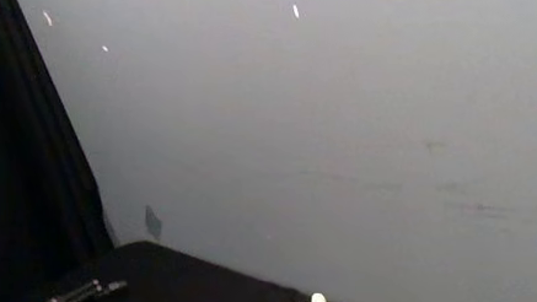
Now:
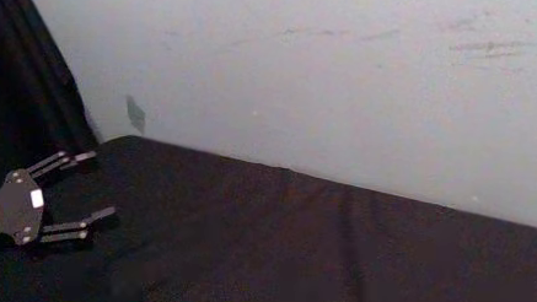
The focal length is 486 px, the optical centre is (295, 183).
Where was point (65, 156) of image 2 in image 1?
[99, 284]
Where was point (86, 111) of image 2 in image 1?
[105, 214]
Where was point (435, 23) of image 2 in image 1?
[432, 184]
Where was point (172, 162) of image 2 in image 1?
[186, 274]
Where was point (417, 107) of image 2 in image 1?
[417, 250]
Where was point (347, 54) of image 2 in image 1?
[355, 198]
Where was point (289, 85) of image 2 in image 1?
[301, 217]
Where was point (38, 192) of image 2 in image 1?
out of view
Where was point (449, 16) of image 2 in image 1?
[444, 180]
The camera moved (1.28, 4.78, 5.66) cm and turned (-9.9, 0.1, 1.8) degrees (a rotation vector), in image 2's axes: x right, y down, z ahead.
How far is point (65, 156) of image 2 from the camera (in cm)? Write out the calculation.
Same point in image 1: (99, 284)
Lens distortion: small
Without the rotation = (99, 284) rotated by (9.9, -0.1, -1.8) degrees = (104, 205)
Parallax in y = 205 - 156 = 49 px
Pixels from centre = 205 - 183 = 22 px
Depth = (focal length * move down - pixels from centre * move ahead) / parallax = (486 * 4.78 - 22 * 5.66) / 49 = (2323.08 - 124.52) / 49 = 2198.56 / 49 = 44.9 cm
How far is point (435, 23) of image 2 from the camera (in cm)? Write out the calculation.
Same point in image 1: (432, 184)
Lens distortion: small
Without the rotation = (432, 184) rotated by (9.9, -0.1, -1.8) degrees = (432, 95)
Parallax in y = 95 - 23 = 72 px
Pixels from centre = 95 - 183 = -88 px
Depth = (focal length * move down - pixels from centre * move ahead) / parallax = (486 * 4.78 - (-88) * 5.66) / 72 = (2323.08 - (-498.08)) / 72 = 2821.16 / 72 = 39.2 cm
